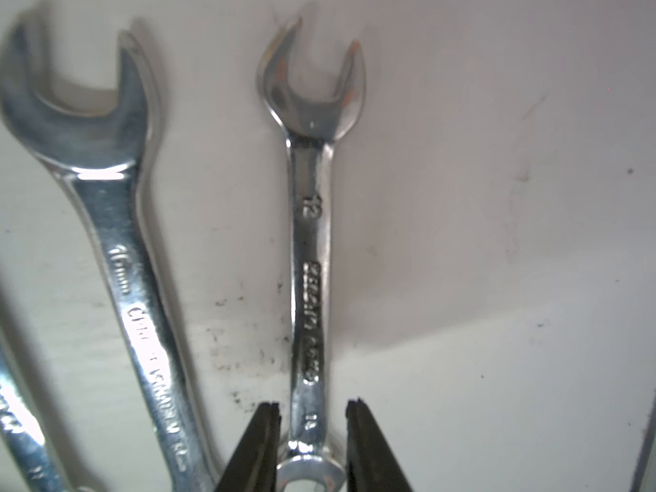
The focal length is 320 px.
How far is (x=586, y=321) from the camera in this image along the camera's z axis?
5.35 inches

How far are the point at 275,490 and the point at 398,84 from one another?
116mm

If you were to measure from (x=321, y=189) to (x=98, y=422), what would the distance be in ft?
0.34

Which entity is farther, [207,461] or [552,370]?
[552,370]

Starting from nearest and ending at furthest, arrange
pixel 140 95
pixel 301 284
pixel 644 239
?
pixel 140 95
pixel 301 284
pixel 644 239

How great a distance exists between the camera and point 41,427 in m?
0.09

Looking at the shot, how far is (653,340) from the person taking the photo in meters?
0.15

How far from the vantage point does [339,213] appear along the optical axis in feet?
0.32

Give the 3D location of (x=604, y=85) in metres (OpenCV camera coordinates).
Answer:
(0.084, -0.046, 0.104)

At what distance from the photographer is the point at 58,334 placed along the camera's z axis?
0.297 ft

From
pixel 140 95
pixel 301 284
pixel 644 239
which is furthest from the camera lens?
pixel 644 239

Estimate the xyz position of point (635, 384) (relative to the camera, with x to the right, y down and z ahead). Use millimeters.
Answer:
(134, 56, 155)

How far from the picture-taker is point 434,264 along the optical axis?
11.2 cm

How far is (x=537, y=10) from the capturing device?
0.302 feet

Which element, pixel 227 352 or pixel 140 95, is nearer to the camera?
pixel 140 95

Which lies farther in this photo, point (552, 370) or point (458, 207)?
point (552, 370)

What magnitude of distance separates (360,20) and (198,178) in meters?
0.06

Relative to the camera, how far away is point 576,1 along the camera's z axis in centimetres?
9.4

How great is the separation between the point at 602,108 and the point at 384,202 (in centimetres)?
7.4

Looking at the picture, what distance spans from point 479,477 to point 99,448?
0.16m

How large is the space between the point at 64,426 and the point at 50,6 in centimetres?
11.2

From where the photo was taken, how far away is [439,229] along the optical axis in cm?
10.8

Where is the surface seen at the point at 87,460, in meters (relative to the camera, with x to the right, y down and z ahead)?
(-0.083, 0.068, 0.107)
